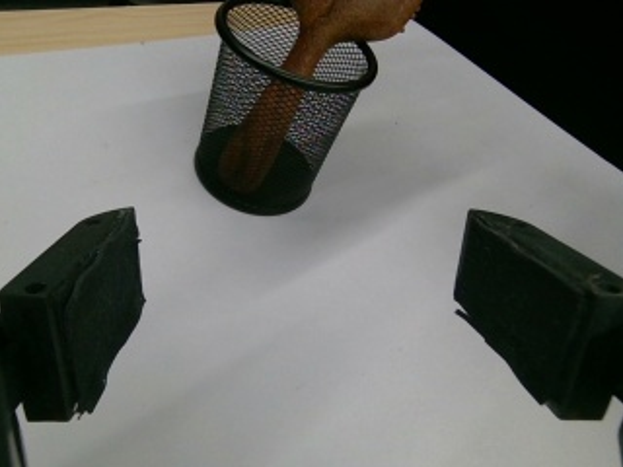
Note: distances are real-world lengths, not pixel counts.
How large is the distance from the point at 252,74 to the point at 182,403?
0.516 ft

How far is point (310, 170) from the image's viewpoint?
0.260m

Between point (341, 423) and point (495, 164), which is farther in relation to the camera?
point (495, 164)

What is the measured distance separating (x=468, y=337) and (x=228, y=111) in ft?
0.642

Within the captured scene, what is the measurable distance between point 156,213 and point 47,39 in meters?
0.225

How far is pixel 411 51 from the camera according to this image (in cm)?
52.5

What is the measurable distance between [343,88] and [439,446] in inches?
7.25

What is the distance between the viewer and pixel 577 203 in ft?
1.383

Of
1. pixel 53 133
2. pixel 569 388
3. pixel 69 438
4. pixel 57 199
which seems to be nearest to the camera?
pixel 569 388

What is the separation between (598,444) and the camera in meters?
0.252

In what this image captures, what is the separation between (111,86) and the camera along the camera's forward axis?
0.302 metres

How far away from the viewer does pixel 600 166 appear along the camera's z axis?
49.7 centimetres

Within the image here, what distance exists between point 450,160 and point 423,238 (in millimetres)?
115

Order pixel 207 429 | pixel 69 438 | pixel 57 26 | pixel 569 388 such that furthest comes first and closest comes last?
pixel 57 26
pixel 207 429
pixel 69 438
pixel 569 388

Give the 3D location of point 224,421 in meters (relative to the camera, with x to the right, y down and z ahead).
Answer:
(-0.039, 0.084, 0.186)

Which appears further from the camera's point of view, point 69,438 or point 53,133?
point 53,133

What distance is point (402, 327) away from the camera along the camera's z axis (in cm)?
25.5

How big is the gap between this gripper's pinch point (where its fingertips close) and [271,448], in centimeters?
12.1

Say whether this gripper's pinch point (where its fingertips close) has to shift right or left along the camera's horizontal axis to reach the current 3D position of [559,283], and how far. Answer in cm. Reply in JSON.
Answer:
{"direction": "right", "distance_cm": 4.3}

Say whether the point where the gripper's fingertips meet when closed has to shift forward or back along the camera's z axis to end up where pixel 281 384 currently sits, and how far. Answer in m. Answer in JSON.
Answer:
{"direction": "forward", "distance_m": 0.094}

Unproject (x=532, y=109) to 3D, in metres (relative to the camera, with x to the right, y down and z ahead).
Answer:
(0.266, -0.150, 0.537)

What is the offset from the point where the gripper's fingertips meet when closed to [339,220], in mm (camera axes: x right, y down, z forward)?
(19, -11, 181)

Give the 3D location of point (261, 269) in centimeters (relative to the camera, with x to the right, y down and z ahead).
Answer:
(-2.9, 2.1, 24.6)

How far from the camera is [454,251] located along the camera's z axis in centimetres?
31.4

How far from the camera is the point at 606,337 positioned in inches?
2.91

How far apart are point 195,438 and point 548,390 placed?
14.6cm

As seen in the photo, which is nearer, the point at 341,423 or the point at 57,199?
the point at 341,423
